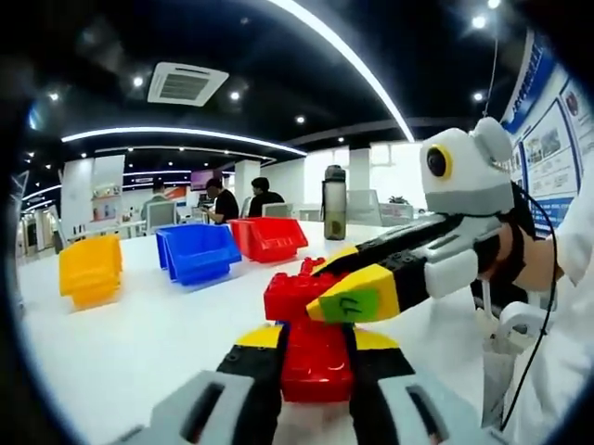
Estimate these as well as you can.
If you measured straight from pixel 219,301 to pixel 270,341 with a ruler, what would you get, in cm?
Approximately 15.6 cm.
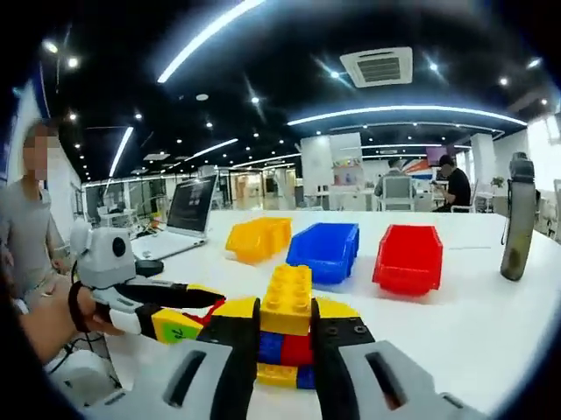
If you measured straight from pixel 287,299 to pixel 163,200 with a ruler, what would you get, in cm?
Approximately 142.2 cm.
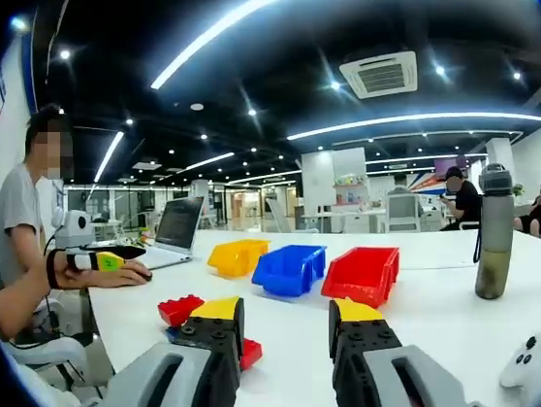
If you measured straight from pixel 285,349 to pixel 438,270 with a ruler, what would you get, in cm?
Approximately 42.9 cm.
